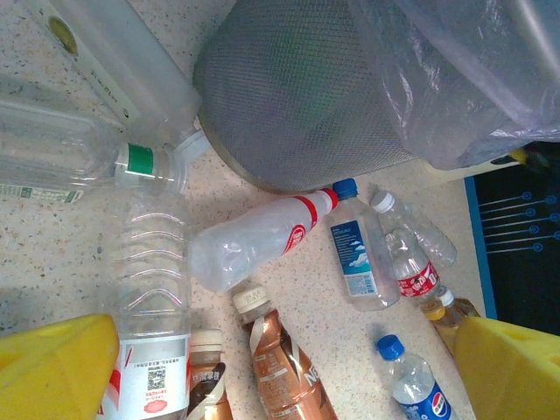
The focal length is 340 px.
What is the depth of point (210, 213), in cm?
34.4
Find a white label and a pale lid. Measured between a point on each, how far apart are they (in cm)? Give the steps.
White label: at (149, 388), depth ≈ 21.7 cm
Pale lid: at (251, 297), depth ≈ 31.8 cm
Difference in the image plane ≈ 6.7 cm
Depth difference = 31.8 - 21.7 = 10.1 cm
Distance = √(difference in the image plane² + depth difference²) = √(6.7² + 10.1²) = 12.1 cm
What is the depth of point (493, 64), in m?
0.148
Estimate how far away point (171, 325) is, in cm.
23.6
